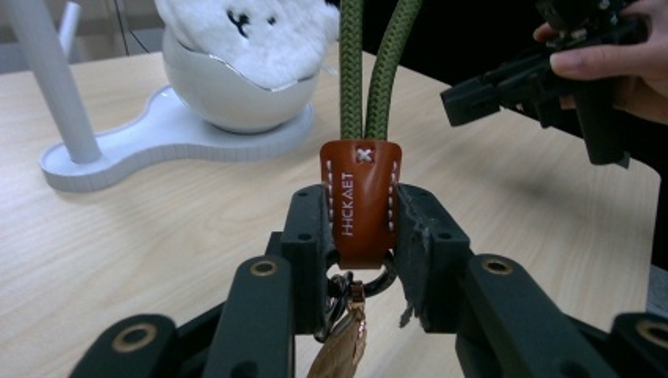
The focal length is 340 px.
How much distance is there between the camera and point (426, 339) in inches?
7.83

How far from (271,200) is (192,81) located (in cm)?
11.1

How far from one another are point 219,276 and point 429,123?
0.309 meters

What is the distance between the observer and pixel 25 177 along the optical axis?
0.837ft

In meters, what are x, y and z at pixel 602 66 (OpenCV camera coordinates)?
(0.179, -0.082, 0.226)

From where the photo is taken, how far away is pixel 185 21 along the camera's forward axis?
0.244m

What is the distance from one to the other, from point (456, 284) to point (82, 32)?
65.95 inches

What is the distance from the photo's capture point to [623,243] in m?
0.293

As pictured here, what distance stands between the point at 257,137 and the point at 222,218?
3.69 inches

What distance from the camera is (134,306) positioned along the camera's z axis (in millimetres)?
190

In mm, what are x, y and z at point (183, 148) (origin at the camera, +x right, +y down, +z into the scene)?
(-130, -35, 294)

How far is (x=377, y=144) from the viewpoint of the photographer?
10.0 centimetres

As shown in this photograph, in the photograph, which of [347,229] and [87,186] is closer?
[347,229]

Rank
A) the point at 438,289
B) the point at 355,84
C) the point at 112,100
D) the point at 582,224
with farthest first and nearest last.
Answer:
1. the point at 112,100
2. the point at 582,224
3. the point at 355,84
4. the point at 438,289

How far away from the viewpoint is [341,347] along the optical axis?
9.0 centimetres

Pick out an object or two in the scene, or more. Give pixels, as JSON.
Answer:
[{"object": "cord", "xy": [380, 66]}]

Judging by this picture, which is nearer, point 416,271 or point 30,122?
point 416,271

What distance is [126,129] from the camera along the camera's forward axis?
0.976 feet
